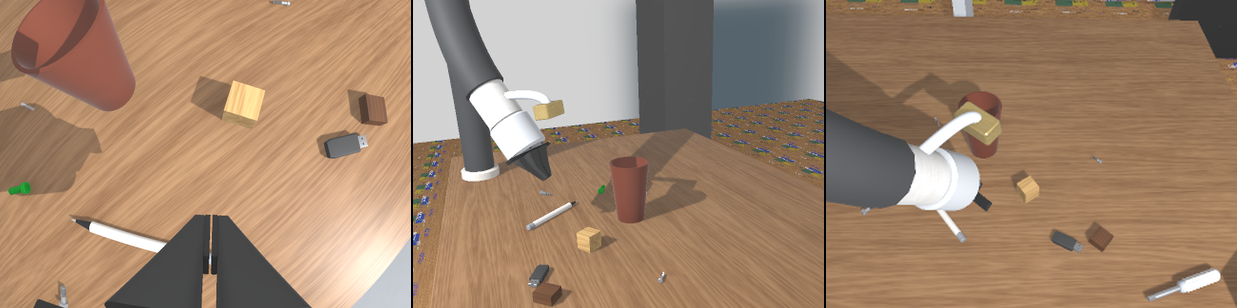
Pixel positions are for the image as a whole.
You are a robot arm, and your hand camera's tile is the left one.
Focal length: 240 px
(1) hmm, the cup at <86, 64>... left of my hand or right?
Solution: left
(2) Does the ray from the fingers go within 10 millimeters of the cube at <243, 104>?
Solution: no
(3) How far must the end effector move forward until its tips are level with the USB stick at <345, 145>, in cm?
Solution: ~10.9 centimeters
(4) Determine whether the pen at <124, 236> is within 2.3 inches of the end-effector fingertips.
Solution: no
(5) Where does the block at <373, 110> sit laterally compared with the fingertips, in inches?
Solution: right 6.3 inches
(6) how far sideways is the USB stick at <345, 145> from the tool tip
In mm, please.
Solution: right 123 millimeters
